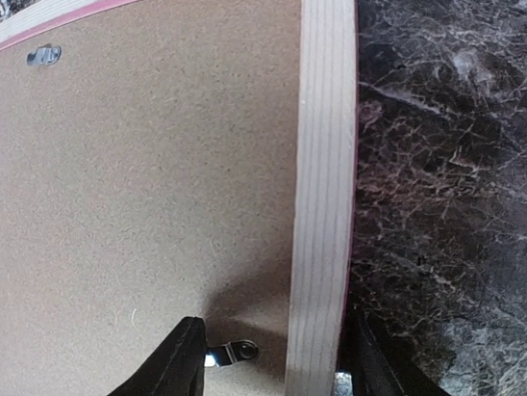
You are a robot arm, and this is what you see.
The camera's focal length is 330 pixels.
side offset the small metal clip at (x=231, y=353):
0.6 inches to the left.
